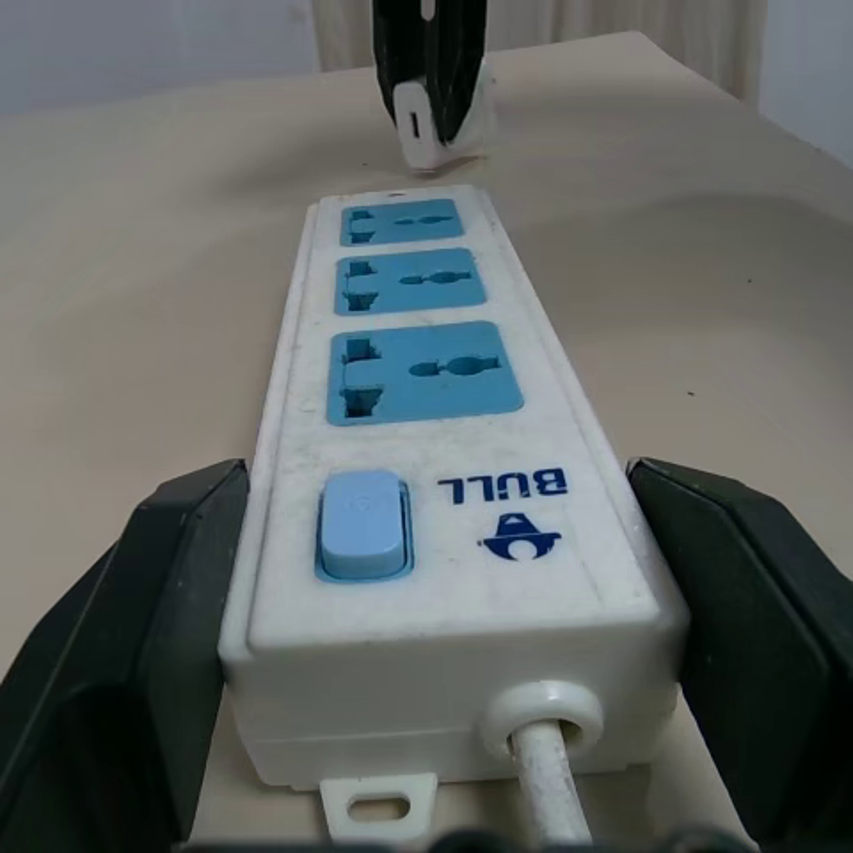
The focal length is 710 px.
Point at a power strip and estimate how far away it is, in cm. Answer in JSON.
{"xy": [450, 585], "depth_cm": 8.5}
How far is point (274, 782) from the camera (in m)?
0.096
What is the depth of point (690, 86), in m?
0.401
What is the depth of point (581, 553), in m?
0.086
